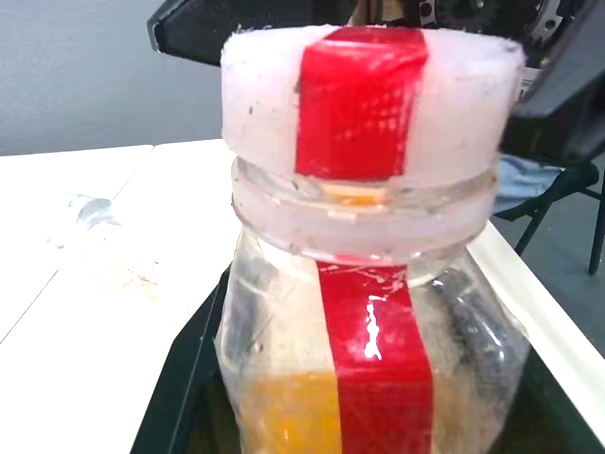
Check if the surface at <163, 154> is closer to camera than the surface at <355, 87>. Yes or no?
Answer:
no
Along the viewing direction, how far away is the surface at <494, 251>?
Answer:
12.7 inches
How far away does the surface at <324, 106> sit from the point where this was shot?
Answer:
2.4 inches
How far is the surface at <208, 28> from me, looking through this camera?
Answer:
3.0 inches
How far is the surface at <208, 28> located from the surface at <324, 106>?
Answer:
1.4 inches
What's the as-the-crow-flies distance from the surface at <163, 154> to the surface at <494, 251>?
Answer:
17.4 inches
